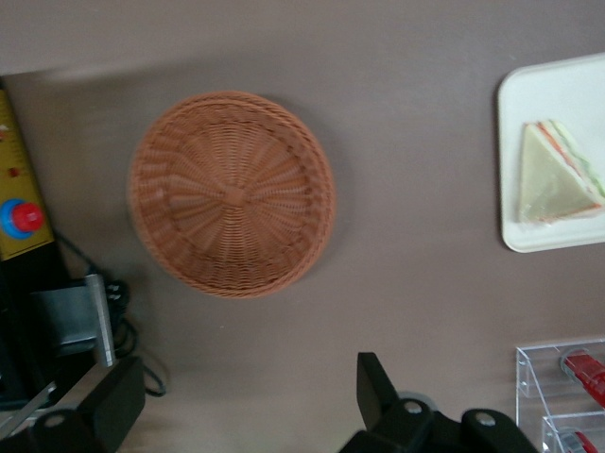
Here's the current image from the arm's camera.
To blur out the sandwich for privacy, which half of the image should I blur, left or right? -> right
Does the left half of the photo contain less or more of the sandwich than the right half? -> less
